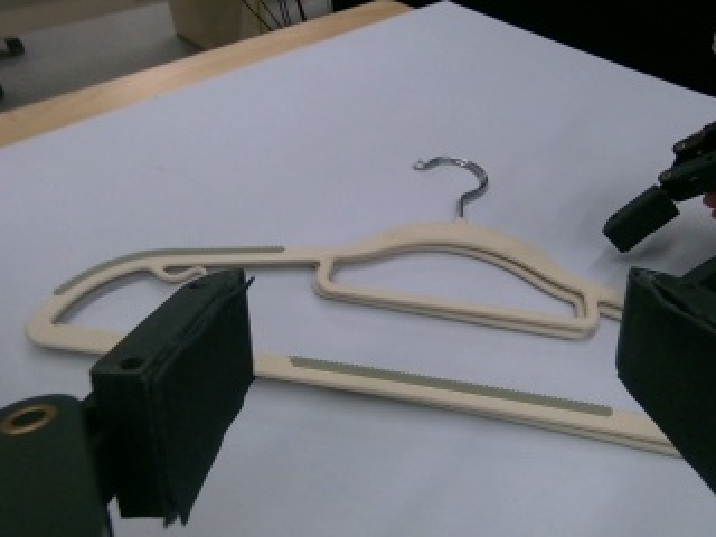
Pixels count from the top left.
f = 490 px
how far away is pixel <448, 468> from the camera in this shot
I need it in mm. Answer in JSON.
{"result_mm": 206}

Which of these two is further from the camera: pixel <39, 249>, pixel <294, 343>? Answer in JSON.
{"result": "pixel <39, 249>"}

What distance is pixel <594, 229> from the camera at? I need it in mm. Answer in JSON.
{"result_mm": 315}

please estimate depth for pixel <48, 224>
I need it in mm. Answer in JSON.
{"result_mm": 309}

